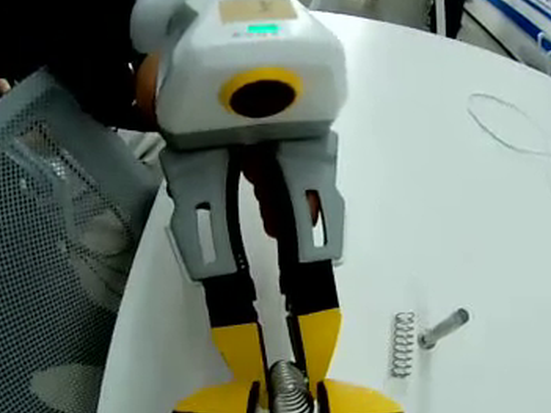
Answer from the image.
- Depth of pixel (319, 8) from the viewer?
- 187.5 centimeters.
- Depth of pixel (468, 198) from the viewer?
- 32.9 centimeters.
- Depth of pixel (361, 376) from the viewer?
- 21.5 centimeters.
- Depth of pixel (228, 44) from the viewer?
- 9.2 centimeters.
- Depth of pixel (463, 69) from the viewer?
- 54.3 centimeters.
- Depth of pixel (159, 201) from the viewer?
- 31.1 centimeters.
